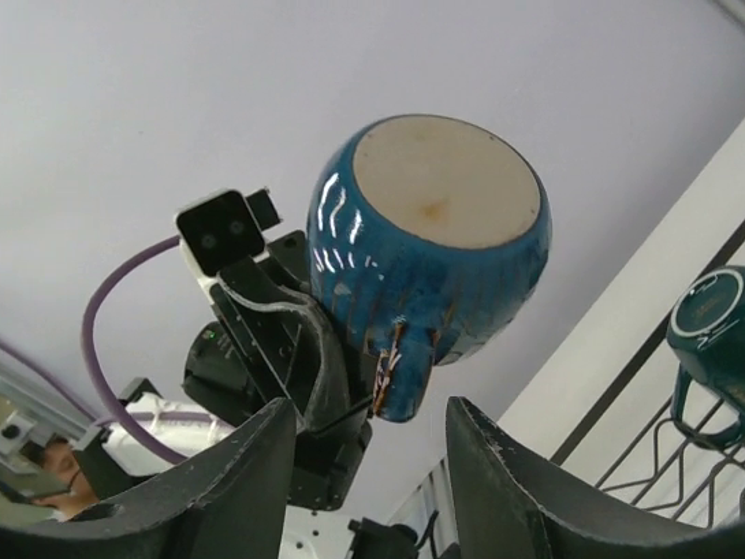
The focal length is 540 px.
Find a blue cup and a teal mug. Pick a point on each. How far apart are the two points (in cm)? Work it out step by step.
Blue cup: pixel (431, 217), depth ≈ 16.4 cm
Teal mug: pixel (744, 331), depth ≈ 30.0 cm
Gap in the image plane ≈ 19.2 cm
Depth gap = 30.0 − 16.4 = 13.6 cm
Straight-line distance = √(gap in the image plane² + depth gap²) = √(19.2² + 13.6²) = 23.5 cm
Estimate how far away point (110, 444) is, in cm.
47.4
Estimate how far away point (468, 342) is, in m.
0.18
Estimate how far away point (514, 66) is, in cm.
70.0
